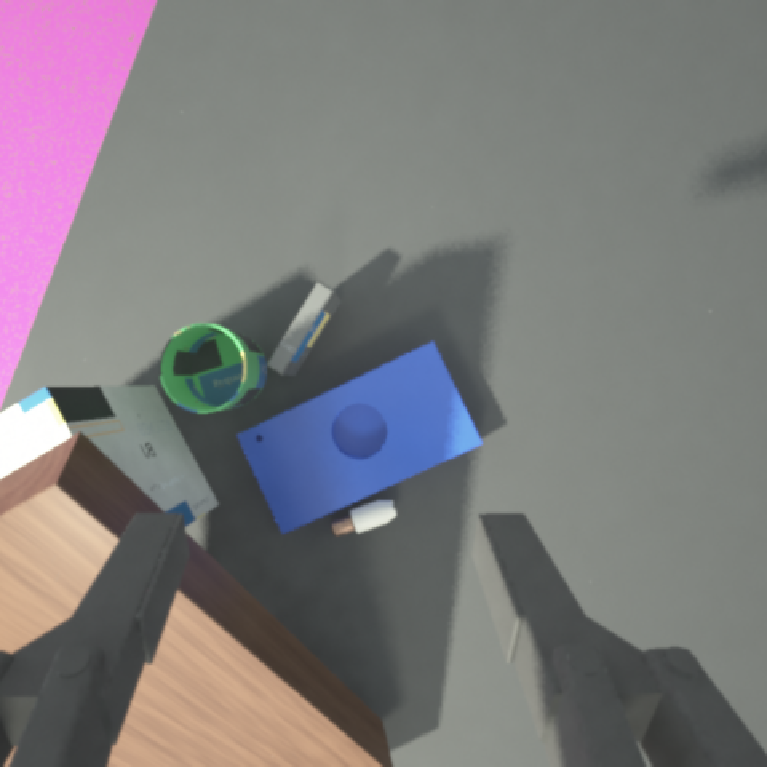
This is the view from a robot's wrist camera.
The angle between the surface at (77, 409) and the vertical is 0°.
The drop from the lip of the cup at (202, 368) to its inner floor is 4 centimeters.
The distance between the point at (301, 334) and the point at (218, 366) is 7 centimeters.
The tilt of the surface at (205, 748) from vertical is 58°.
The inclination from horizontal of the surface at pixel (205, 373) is 0°.
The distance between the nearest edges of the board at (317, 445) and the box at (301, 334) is 2 centimeters.
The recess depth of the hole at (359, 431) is 1 centimeter.
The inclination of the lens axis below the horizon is 89°.
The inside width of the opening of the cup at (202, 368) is 4 centimeters.
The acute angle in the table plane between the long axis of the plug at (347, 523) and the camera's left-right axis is 21°.
